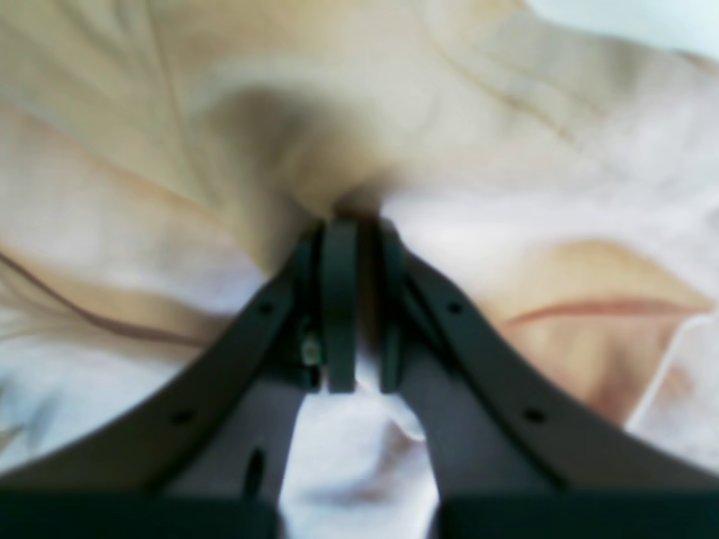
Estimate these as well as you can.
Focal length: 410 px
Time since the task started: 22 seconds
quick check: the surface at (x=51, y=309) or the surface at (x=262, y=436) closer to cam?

The surface at (x=262, y=436).

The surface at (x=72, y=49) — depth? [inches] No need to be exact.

Around 4 in.

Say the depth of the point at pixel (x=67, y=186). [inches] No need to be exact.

Around 5 in.

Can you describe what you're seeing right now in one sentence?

I see a blurry close-up of my dark gripper fingers reaching into crumpled, pale fabric with beige and orange-brown patches.

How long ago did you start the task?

I started the task 22 seconds ago.

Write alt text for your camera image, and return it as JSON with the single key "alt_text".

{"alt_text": "Blurry close-up of dark gripper fingers over crumpled fabric in white, beige and orange-brown tones."}

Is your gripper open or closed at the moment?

It looks closed or nearly closed, with the fingertips close together.

